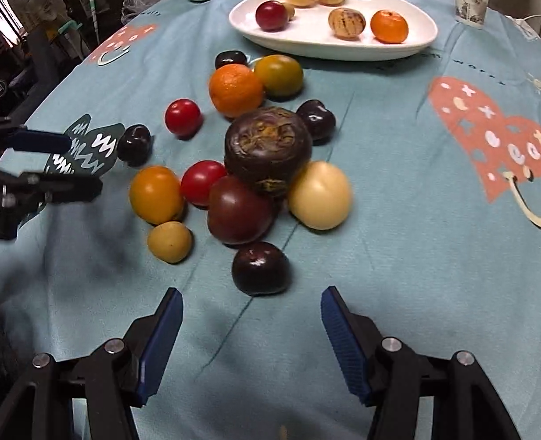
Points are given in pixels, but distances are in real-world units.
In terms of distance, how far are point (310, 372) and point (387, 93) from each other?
0.22m

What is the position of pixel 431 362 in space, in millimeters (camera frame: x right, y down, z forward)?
(54, 46, 68)

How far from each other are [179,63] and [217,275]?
265 millimetres

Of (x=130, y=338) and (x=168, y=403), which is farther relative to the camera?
(x=168, y=403)

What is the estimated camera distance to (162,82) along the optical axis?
10.23 inches

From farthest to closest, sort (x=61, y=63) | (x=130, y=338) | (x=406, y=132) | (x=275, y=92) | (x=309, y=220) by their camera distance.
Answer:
(x=61, y=63), (x=275, y=92), (x=406, y=132), (x=309, y=220), (x=130, y=338)

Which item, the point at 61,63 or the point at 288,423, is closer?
the point at 288,423

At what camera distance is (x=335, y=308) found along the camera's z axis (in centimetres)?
9.9

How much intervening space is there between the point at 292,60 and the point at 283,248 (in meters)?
0.15

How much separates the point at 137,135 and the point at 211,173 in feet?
0.30

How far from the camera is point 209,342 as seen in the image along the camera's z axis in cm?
13.9

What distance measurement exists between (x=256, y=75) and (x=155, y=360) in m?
0.21

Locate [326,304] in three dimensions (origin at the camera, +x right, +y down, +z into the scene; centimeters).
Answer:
(2.4, 3.6, 11.1)

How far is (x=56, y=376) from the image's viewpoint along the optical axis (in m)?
0.05

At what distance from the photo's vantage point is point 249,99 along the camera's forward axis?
193 millimetres

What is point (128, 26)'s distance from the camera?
1.274 ft

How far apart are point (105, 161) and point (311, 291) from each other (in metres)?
0.21

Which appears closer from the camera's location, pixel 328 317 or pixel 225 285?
pixel 328 317

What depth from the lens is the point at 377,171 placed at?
17.5cm

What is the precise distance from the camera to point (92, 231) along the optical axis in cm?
18.4

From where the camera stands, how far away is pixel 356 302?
14.0 centimetres

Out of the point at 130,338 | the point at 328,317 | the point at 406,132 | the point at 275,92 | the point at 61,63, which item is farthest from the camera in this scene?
the point at 61,63

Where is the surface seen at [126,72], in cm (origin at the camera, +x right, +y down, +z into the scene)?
(-19.5, -20.6, 29.3)
